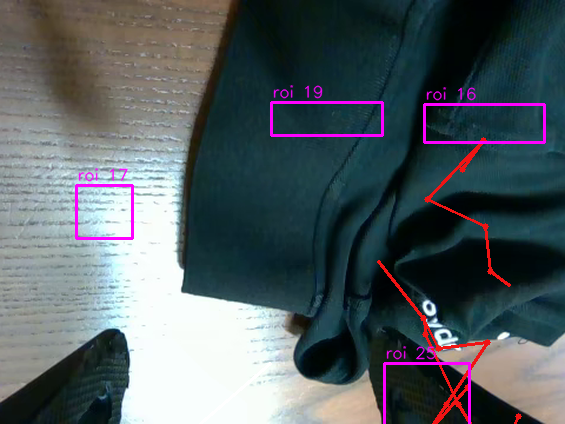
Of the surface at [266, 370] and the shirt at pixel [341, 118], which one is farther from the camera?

The surface at [266, 370].

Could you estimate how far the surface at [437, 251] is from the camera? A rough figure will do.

181 mm.

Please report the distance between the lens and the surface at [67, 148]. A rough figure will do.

126 mm.

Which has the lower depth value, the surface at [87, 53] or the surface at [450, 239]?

The surface at [87, 53].

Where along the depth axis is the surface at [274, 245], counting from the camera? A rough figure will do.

160 mm.

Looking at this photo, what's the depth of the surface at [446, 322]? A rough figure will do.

179 mm.

